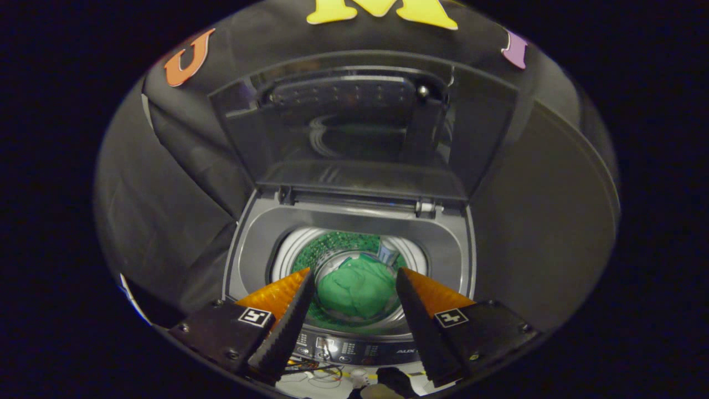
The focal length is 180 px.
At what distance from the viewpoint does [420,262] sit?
0.222m

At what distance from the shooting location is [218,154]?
55.9 cm

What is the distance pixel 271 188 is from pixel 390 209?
185 millimetres

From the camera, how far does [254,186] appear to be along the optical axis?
258 millimetres

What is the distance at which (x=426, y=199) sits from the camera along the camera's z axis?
22.9 centimetres

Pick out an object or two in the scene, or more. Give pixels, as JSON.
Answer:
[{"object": "washing machine lid", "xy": [354, 132]}, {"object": "control panel", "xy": [354, 349]}, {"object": "drum", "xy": [290, 252]}, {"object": "top-loading washing machine", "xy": [248, 249]}]

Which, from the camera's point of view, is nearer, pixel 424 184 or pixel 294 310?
pixel 294 310

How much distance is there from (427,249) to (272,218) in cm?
22.2

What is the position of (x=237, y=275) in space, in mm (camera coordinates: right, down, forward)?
(-174, 121, 188)

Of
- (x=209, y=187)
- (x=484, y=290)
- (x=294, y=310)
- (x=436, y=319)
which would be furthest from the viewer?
(x=209, y=187)

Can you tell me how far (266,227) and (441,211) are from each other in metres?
0.248

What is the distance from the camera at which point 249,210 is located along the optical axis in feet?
0.798

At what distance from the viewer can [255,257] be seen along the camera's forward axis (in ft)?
0.694

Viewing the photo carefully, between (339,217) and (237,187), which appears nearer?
(339,217)

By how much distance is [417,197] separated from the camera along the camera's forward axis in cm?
23.1

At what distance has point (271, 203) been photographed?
0.252m

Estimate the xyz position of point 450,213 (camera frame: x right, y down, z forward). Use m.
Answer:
(0.125, 0.019, 0.222)

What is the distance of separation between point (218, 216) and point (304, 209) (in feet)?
3.010
